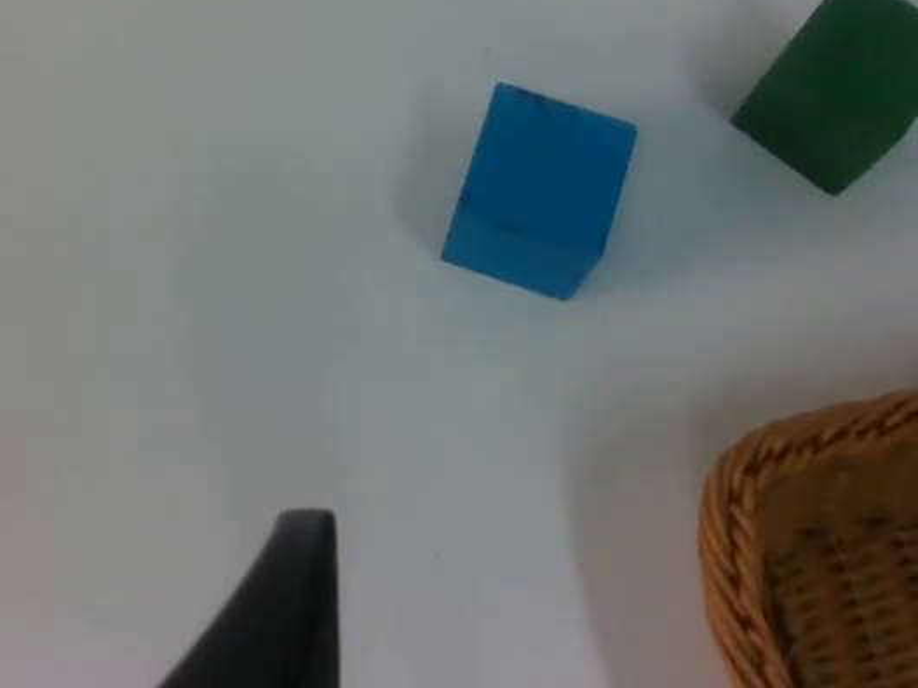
**Question:** Find the depth of the woven wicker basket.
A. 20 in
B. 30 in
C. 14 in
**Answer:** C

**Question:** Find the depth of the green cube at pixel (835, 103).
A. 7 in
B. 14 in
**Answer:** B

**Question:** Find the depth of the blue cube at pixel (544, 182).
A. 2 in
B. 8 in
C. 14 in
D. 4 in
**Answer:** C

**Question:** Could a parallel gripper set to 1.3 in close around the blue cube at pixel (544, 182)?
A. Yes
B. No
**Answer:** B

